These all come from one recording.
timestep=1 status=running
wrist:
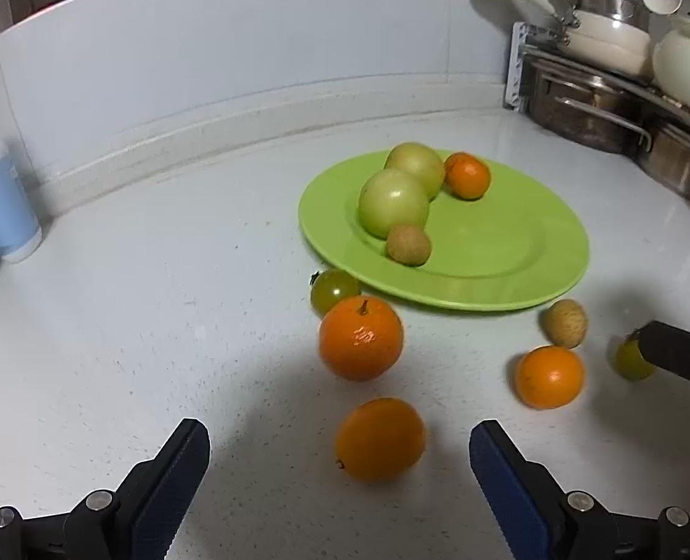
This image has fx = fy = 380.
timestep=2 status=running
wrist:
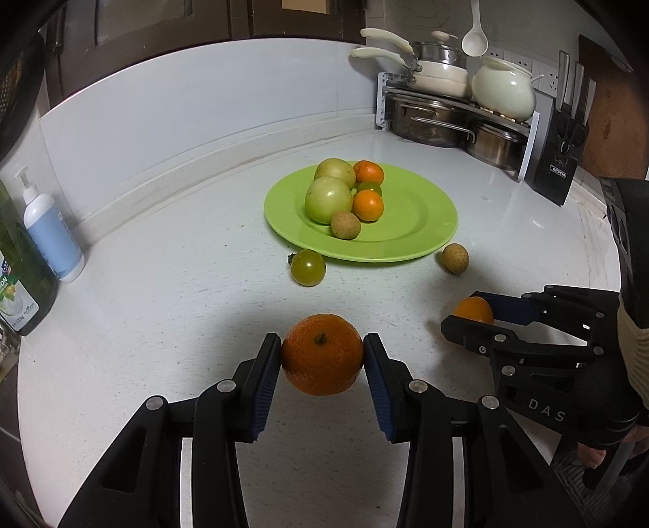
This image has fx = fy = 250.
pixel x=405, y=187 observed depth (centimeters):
30.1
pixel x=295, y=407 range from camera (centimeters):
13.6
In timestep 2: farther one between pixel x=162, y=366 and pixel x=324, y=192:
pixel x=324, y=192
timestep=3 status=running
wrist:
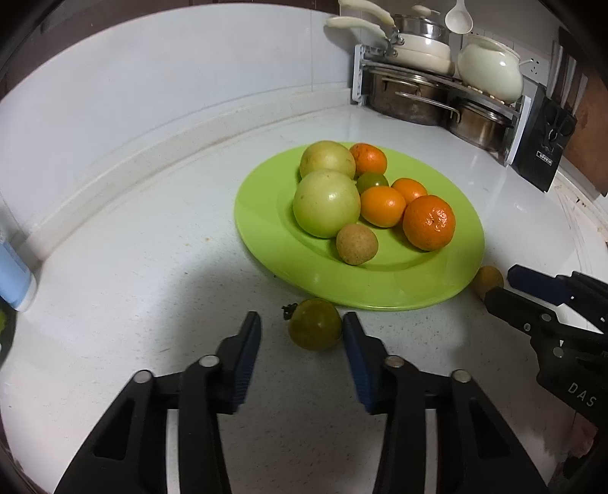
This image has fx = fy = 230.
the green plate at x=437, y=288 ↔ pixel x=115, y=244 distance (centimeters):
28.2
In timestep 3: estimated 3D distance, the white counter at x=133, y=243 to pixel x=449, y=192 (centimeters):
31.7
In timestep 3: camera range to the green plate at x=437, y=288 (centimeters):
12.5
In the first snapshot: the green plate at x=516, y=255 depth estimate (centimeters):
24.8
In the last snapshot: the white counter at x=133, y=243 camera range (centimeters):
18.3
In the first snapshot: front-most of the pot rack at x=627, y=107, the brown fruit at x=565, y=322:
brown fruit
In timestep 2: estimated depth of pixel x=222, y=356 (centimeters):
16.0
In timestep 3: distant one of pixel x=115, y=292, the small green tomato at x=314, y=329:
pixel x=115, y=292
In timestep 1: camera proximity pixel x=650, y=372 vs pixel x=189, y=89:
pixel x=650, y=372
